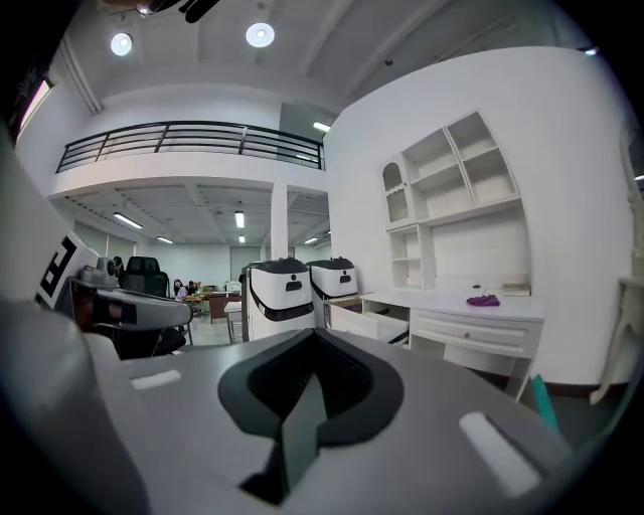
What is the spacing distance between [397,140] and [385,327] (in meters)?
1.752

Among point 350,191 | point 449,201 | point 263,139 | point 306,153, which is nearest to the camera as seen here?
point 449,201

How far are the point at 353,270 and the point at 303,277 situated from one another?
678mm

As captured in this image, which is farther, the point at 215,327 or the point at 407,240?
the point at 215,327

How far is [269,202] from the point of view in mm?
3290

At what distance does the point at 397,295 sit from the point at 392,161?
3.607 feet

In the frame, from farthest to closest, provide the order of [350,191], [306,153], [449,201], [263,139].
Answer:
[306,153] → [263,139] → [350,191] → [449,201]

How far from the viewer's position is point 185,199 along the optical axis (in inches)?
96.92

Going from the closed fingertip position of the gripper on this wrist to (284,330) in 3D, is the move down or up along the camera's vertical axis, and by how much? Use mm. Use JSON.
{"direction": "down", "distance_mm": 548}

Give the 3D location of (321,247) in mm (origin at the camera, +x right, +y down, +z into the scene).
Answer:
(51, -292, 6276)

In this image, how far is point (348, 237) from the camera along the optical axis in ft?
6.929

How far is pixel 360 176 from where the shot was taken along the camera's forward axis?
1.830 meters

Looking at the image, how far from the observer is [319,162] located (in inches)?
109.79

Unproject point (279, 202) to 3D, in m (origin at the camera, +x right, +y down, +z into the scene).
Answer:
(-0.631, -0.805, 2.225)

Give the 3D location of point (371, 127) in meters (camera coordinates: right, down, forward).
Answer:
(0.663, -1.646, 1.558)

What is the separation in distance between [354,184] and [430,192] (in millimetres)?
1083

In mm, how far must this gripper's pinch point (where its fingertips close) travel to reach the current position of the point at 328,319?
1260

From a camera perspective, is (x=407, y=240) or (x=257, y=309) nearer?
(x=257, y=309)

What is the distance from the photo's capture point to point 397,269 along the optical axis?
1228 millimetres

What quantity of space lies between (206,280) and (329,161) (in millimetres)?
5499

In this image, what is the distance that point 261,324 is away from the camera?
1.118 metres

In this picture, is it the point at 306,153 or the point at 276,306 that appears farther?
the point at 306,153

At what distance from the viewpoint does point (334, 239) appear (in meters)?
2.443

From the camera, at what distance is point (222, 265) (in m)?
5.074

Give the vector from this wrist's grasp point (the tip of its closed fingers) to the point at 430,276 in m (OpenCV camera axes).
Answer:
(0.846, 0.109, 0.899)

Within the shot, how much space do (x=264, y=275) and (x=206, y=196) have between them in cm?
275.3

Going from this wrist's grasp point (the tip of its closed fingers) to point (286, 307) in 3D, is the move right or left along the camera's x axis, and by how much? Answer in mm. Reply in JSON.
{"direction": "left", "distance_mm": 268}
